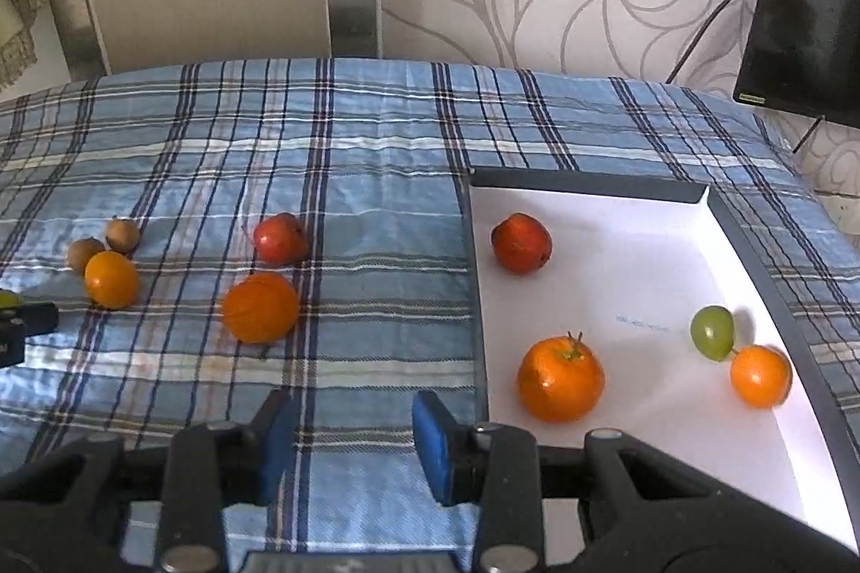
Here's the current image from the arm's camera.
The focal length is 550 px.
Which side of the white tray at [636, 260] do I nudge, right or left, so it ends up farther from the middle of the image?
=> left
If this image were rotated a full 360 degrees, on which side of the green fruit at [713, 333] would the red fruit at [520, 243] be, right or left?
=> left
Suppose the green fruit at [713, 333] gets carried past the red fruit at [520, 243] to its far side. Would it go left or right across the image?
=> left
